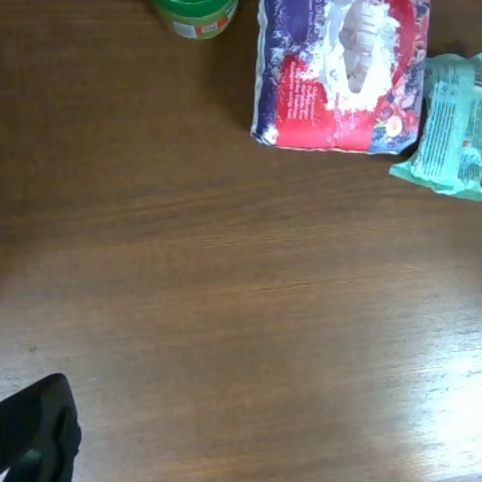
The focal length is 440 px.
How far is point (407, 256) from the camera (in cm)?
41.1
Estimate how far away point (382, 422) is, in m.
0.438
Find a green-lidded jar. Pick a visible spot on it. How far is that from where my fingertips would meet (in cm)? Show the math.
Where the fingertips would meet: at (288, 396), depth ≈ 9.5 cm
Green-lidded jar: at (197, 19), depth ≈ 29.4 cm
Ahead = object depth − fingertip depth = 29.4 − 9.5 = 19.9 cm
Right of the fingertips ≈ -6.4 cm
Down from the fingertips ≈ -18.5 cm
Distance = √(ahead² + right² + down²) = √(19.9² + (-6.4)² + (-18.5)²) = 27.9 cm
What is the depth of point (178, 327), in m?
0.394
